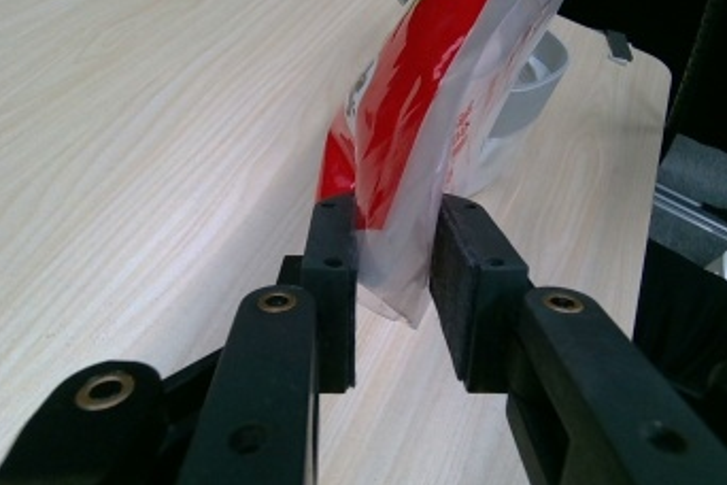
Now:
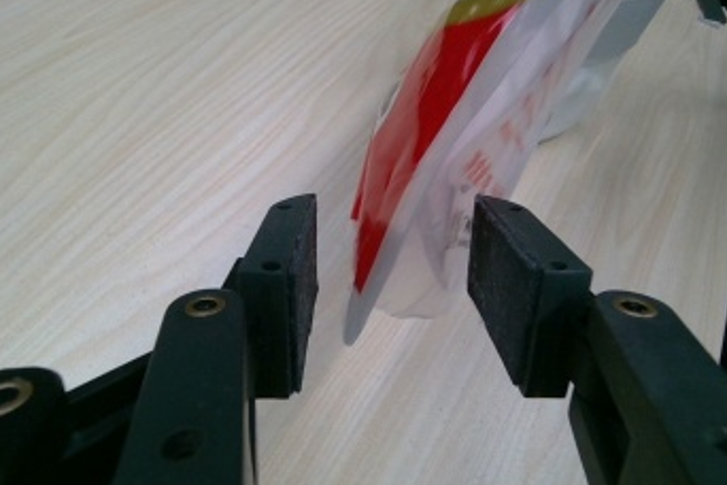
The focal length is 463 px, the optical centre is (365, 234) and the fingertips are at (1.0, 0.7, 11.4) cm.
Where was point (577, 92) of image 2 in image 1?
[493, 155]
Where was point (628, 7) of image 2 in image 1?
[525, 93]
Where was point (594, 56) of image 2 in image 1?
[502, 130]
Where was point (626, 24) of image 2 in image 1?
[523, 107]
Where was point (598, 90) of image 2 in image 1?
[513, 151]
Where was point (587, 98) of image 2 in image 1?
[504, 157]
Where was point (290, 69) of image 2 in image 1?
[221, 140]
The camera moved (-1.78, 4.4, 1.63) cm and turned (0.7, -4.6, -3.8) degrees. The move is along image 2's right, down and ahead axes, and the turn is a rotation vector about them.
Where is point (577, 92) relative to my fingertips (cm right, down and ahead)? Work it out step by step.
Match in image 1: (493, 155)
Lens distortion: small
Corrected for the turn = (493, 155) rotated by (-0.7, 4.6, 3.8) degrees = (539, 169)
Disparity in y = 169 - 92 = 77 px
Pixels from centre = 169 - 234 = -65 px
Depth = (focal length · move down - pixels from centre · move ahead) / disparity = (463 · 4.4 - (-65) · 1.63) / 77 = (2037.2 - (-105.95)) / 77 = 2143.15 / 77 = 27.8 cm
Right of the camera = (x - centre x) · depth / focal length = (577 - 365) · 27.8 / 463 = 12.7 cm
Down from the camera = (y - centre y) · depth / focal length = (92 - 234) · 27.8 / 463 = -8.5 cm
From the fingertips = (right, down, depth) - fingertips = (12.7, -8.5, 27.8) - (1.0, 0.7, 11.4) = (11.7, -9.2, 16.4) cm
Between the fingers? no
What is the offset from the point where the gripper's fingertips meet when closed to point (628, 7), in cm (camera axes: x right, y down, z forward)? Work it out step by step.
Match in image 1: (525, 93)
Lens distortion: small
Corrected for the turn = (525, 93) rotated by (-0.7, 4.6, 3.8) degrees = (576, 107)
Disparity in y = 107 - 7 = 100 px
Pixels from centre = 107 - 234 = -127 px
Depth = (focal length · move down - pixels from centre · move ahead) / disparity = (463 · 4.4 - (-127) · 1.63) / 100 = (2037.2 - (-207.01)) / 100 = 2244.21 / 100 = 22.4 cm
Right of the camera = (x - centre x) · depth / focal length = (628 - 365) · 22.4 / 463 = 12.7 cm
Down from the camera = (y - centre y) · depth / focal length = (7 - 234) · 22.4 / 463 = -11.0 cm
From the fingertips = (right, down, depth) - fingertips = (12.7, -11.0, 22.4) - (1.0, 0.7, 11.4) = (11.7, -11.7, 11.0) cm
Between the fingers? no
